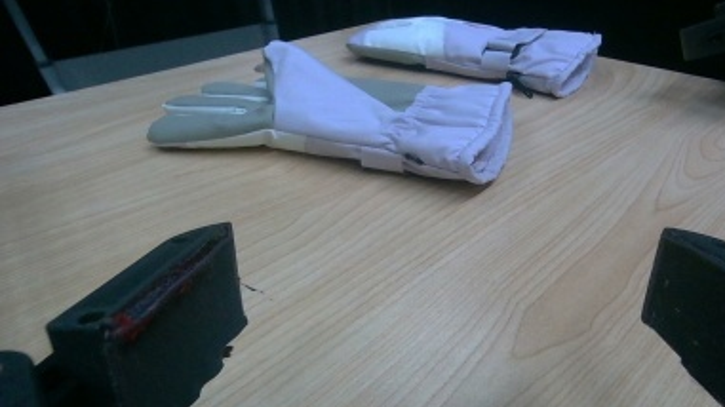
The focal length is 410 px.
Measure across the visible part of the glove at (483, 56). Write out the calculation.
Actual span ≈ 23.8 cm
Edges: (349, 42), (591, 68)
Apparent span = √((591 − 349)² + (68 − 42)²) = 243 px
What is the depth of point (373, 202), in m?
0.230
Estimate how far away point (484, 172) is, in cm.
22.8
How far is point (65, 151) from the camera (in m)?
0.293
